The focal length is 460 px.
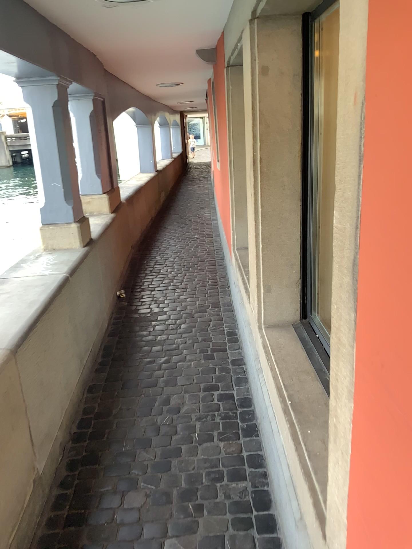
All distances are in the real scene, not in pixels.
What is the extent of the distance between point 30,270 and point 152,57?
2.48 meters

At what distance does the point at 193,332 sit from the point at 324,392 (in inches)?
72.7

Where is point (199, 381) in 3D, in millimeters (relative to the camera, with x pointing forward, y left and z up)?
(2754, 33, -683)

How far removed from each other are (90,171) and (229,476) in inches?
136

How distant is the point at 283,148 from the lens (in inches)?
78.7

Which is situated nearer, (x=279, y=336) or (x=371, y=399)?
(x=371, y=399)

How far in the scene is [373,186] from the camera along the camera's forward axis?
64cm

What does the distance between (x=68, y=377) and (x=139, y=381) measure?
49 cm

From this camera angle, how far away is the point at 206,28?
3121mm

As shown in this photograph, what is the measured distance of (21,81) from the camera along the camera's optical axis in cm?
286

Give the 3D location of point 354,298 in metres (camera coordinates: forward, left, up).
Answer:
(0.77, -0.25, -0.05)

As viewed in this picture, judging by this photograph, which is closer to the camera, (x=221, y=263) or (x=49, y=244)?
(x=49, y=244)

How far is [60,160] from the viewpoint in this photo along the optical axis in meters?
3.14

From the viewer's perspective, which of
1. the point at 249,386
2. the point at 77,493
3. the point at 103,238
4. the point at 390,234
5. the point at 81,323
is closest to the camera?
the point at 390,234

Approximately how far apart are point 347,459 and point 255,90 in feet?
5.16

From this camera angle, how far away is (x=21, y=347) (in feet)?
6.05

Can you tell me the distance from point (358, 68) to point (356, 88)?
3 cm

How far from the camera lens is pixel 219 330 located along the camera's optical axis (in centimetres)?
343

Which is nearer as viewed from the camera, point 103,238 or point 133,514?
point 133,514

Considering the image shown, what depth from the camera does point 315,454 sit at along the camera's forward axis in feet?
4.51

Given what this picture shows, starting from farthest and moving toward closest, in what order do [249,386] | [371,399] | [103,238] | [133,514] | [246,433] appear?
1. [103,238]
2. [249,386]
3. [246,433]
4. [133,514]
5. [371,399]

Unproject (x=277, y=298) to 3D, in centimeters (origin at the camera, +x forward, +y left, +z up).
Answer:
(220, -34, -14)

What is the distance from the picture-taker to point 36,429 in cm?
191
